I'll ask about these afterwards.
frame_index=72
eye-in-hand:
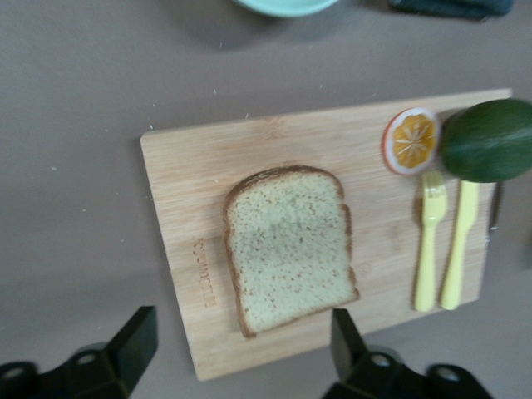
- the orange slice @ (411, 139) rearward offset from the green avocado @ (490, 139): 38 mm
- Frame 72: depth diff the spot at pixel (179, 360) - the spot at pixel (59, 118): 87 mm
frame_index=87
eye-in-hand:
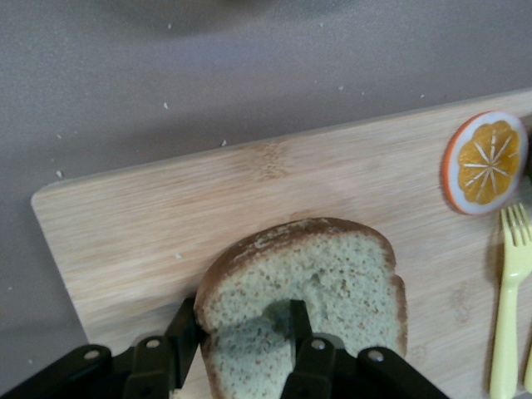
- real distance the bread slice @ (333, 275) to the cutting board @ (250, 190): 55 mm
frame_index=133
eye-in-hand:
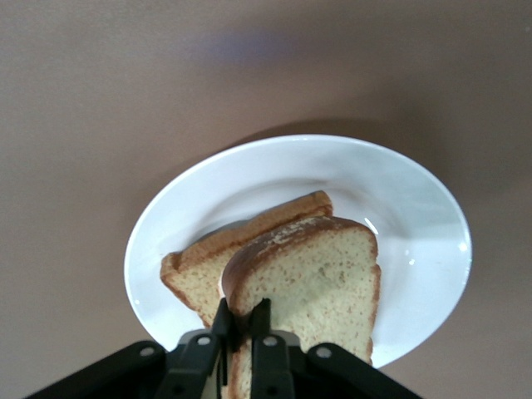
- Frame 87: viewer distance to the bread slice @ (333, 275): 151 mm
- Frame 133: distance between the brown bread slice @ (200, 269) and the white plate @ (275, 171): 75 mm
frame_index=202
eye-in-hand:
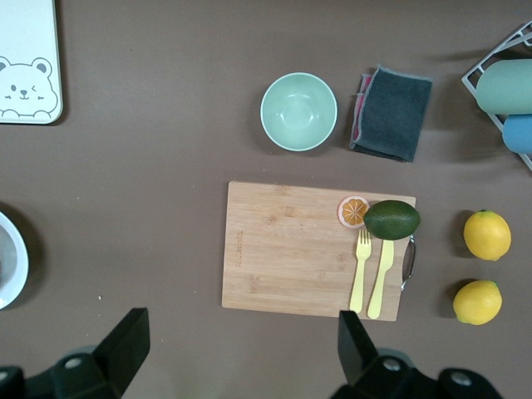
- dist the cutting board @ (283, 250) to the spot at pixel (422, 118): 328 mm
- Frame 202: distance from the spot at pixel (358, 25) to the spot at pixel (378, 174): 254 mm
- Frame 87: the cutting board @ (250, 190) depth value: 150 mm
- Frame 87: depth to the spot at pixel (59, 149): 137 mm
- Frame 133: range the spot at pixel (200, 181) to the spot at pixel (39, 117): 102 mm
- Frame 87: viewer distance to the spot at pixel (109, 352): 112 mm
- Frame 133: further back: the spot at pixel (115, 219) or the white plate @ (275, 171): The spot at pixel (115, 219)
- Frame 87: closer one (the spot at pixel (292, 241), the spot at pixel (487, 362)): The spot at pixel (292, 241)
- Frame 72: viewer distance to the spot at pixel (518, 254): 388 mm
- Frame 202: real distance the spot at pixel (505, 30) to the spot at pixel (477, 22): 49 mm
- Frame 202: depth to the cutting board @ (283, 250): 581 mm
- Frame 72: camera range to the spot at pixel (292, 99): 262 mm
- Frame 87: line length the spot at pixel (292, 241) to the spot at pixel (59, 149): 109 mm
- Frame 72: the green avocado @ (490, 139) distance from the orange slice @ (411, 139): 58 mm
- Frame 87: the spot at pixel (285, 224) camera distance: 157 mm
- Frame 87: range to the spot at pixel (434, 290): 199 mm
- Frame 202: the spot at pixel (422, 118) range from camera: 537 mm
